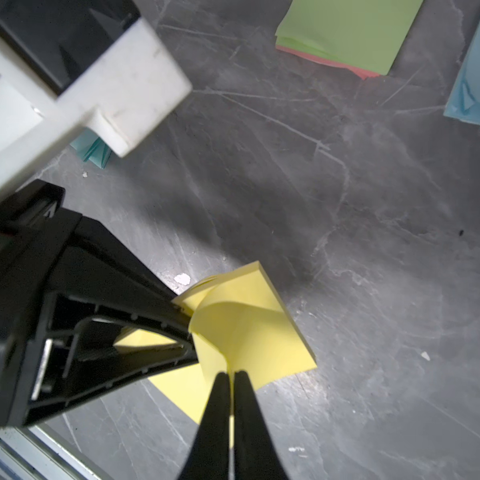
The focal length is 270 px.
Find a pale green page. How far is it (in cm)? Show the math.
Position in the image: (359, 31)
Endpoints: (279, 37), (405, 37)
Apparent size = 405 - 279 = 126 px
Actual size ≈ 7.5 cm
Distance = focal length * actual size / apparent size = 270 * 7.5 / 126 = 16.1 cm
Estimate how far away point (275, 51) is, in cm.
18.8
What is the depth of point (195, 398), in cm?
13.5
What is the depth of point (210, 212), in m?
0.207
